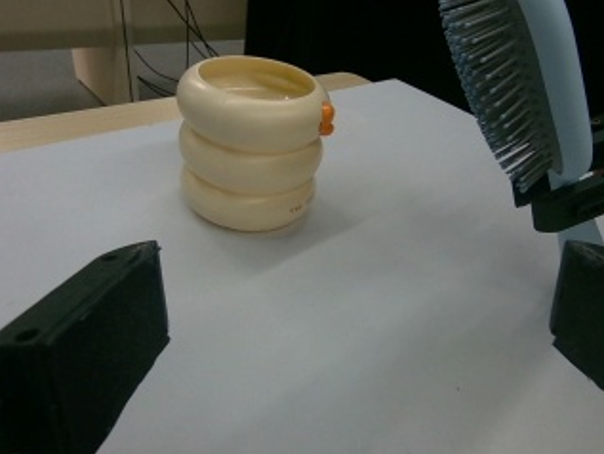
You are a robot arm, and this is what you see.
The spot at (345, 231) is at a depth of 0.32 m.
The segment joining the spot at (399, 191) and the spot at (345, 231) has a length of 0.09 m.
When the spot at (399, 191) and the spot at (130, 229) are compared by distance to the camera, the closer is the spot at (130, 229).
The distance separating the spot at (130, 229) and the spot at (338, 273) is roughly 0.15 m.
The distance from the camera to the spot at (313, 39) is 1.40 m.
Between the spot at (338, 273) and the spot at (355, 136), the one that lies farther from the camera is the spot at (355, 136).
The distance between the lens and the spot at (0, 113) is 1.69 m.
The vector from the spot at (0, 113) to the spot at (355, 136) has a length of 1.79 m.
